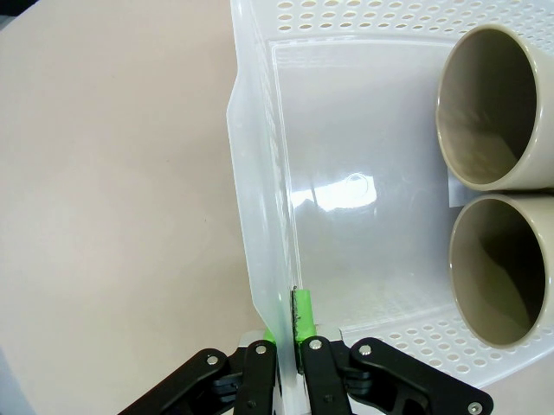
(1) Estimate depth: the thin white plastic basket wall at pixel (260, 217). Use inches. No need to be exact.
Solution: around 4 in
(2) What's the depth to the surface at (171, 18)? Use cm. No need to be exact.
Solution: around 20 cm
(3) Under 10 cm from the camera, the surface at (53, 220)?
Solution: nope
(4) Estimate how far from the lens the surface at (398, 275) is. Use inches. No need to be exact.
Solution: around 8 in
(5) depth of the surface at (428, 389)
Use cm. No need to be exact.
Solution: around 7 cm
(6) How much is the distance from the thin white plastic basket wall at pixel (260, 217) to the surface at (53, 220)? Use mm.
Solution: around 249 mm
